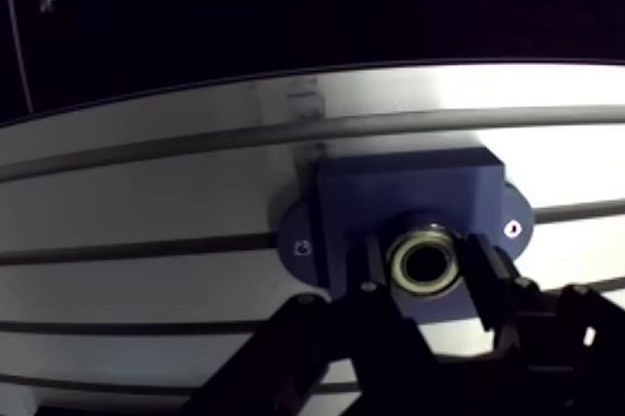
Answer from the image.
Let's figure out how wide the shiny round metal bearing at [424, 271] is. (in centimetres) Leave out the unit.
2.6
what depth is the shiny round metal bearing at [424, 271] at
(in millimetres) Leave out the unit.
180
